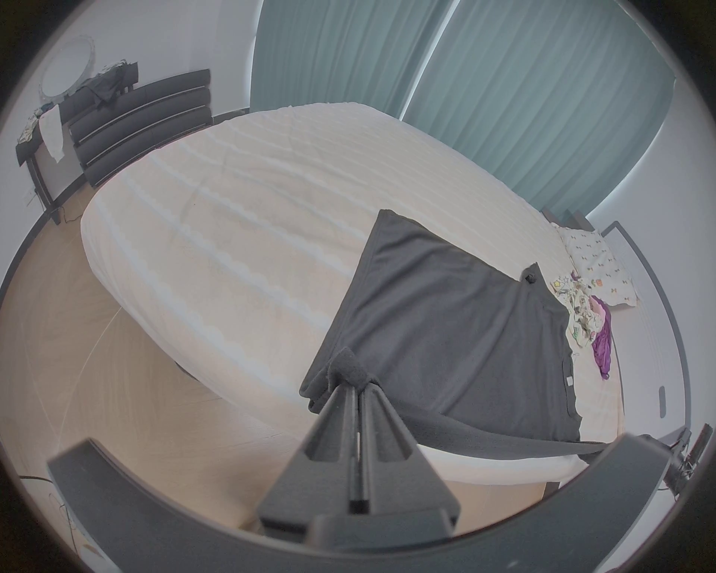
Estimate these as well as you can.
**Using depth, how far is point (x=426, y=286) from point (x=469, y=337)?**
0.097 m

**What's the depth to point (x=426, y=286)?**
0.273 m

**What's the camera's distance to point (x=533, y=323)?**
0.316 m

